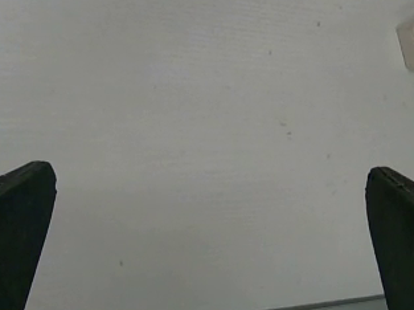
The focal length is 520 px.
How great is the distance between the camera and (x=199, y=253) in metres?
0.329

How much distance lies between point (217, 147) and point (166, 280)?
8.7 centimetres

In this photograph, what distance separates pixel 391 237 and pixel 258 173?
8.10 inches

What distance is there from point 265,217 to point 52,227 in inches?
5.22

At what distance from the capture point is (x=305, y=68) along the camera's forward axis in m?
0.330

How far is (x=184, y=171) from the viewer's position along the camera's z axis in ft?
1.032

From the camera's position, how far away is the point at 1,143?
275mm

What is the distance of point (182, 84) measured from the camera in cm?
30.3

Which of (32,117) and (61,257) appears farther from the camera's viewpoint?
(61,257)

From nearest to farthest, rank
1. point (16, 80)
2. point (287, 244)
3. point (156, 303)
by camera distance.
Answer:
point (16, 80), point (156, 303), point (287, 244)

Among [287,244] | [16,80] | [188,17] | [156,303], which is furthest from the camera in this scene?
[287,244]

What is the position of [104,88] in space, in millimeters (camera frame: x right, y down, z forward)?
(-56, -37, 288)

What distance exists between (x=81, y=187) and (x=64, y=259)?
1.65 inches

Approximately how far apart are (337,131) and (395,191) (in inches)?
9.08

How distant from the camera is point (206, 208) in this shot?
324 mm

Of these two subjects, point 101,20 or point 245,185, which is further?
point 245,185

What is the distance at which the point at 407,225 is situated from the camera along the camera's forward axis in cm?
11.6

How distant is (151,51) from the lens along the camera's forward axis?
29.3 cm

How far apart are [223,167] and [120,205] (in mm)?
67

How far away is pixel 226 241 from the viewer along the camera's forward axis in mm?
334

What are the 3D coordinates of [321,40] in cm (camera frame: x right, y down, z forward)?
(7.5, -7.5, 33.1)

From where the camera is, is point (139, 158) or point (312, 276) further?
point (312, 276)

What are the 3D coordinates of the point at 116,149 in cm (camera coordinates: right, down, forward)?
(-5.1, -0.4, 29.7)
